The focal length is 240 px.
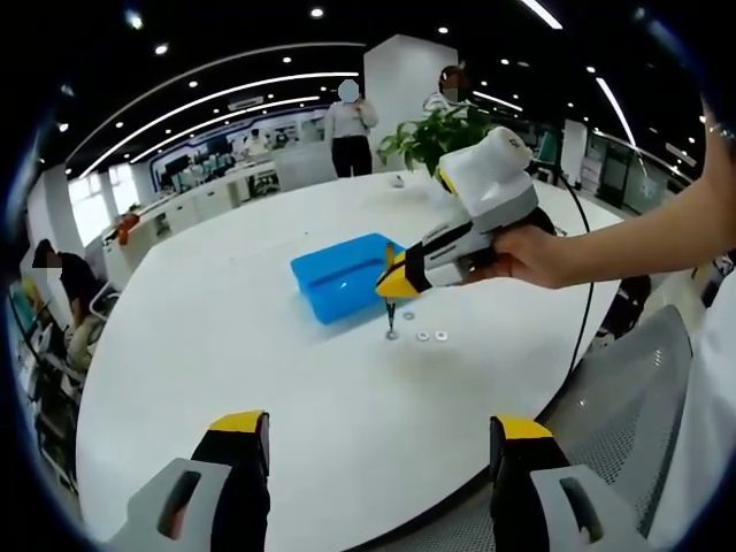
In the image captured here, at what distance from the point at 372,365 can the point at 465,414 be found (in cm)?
12.0

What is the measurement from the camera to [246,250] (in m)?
0.54

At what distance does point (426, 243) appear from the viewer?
0.807ft

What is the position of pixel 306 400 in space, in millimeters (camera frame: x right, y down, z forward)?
(-82, 113, 240)

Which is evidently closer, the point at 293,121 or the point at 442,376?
the point at 442,376

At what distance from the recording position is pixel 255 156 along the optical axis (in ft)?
13.02

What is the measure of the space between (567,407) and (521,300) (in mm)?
192

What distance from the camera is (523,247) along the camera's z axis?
0.18 meters

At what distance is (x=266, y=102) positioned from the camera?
3435 millimetres

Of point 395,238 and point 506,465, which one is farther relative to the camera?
point 395,238

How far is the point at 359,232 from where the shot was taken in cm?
55.6

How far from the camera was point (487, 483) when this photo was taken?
0.16 m

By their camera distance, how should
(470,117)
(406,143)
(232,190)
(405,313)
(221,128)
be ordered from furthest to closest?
(221,128)
(232,190)
(406,143)
(470,117)
(405,313)

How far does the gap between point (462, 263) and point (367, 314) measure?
0.17 metres

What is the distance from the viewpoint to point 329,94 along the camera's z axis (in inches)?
151.26

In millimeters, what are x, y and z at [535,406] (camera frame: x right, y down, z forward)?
(171, 122, 212)

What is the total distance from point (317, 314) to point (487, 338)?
0.23 meters

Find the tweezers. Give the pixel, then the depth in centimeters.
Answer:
[390, 312], 28.8 centimeters
